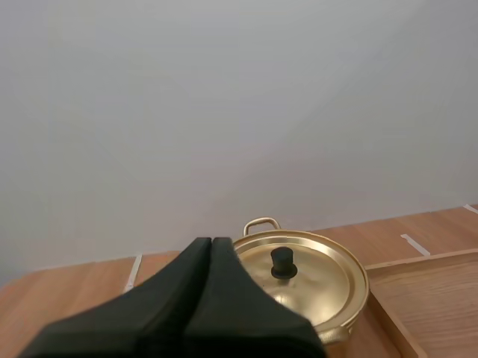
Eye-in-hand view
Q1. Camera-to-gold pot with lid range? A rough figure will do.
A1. 0.30 meters

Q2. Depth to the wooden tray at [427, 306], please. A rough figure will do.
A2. 0.33 meters

